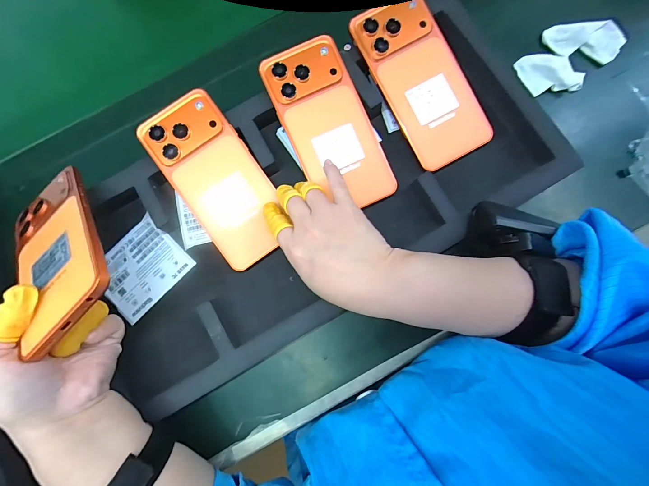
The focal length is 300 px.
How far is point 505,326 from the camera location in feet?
0.659

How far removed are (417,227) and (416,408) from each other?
0.147 m

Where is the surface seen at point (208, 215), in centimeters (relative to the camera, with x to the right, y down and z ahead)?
(-10.8, -2.6, 27.6)

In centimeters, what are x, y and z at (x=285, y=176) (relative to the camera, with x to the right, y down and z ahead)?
(-3.9, -6.7, 29.9)

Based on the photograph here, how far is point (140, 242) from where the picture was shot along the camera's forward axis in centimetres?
29.4

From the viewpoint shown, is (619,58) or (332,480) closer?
(332,480)

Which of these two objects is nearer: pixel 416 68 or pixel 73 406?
pixel 73 406

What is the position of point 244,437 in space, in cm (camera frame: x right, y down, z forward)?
(-7.4, 18.0, 27.5)

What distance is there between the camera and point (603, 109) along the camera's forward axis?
12.20 inches

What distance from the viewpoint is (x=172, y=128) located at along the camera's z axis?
0.893ft

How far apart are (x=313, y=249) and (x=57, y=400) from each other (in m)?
0.197

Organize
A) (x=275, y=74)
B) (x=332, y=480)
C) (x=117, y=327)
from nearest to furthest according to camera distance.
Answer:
(x=332, y=480) < (x=117, y=327) < (x=275, y=74)

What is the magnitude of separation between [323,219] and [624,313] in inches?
7.48

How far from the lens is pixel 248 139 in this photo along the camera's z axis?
28.4 centimetres

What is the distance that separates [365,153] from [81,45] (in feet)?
2.285

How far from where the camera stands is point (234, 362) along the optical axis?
0.256m

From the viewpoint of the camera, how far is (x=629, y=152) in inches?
11.38

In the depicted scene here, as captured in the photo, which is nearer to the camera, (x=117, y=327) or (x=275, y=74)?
(x=117, y=327)

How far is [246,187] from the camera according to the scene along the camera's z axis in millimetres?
279

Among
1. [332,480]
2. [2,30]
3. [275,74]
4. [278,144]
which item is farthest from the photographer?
[2,30]

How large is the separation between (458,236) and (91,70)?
2.630 feet

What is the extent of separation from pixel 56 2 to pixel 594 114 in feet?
2.847

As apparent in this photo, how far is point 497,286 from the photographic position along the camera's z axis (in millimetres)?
204
